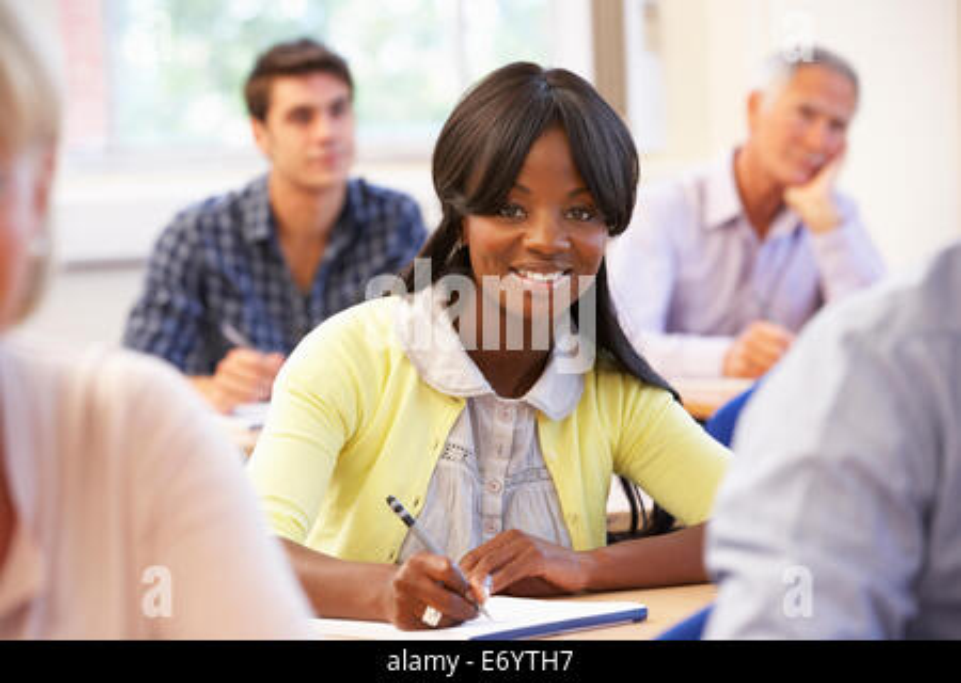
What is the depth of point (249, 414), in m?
3.841
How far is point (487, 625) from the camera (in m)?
2.885
